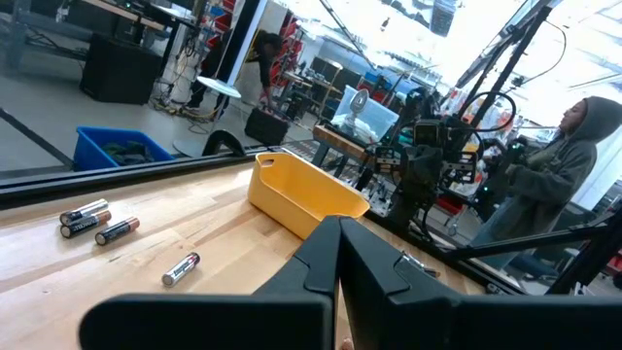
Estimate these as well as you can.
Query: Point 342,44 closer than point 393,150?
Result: no
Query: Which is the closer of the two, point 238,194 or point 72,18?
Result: point 238,194
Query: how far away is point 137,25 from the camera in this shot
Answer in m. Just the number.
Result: 3.34
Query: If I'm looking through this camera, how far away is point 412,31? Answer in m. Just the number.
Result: 4.56
